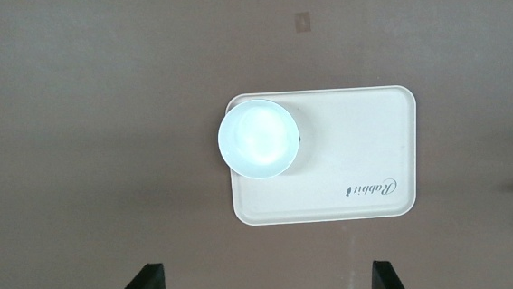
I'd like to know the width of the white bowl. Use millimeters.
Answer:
around 120mm
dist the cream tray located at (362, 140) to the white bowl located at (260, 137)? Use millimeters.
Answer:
around 167mm
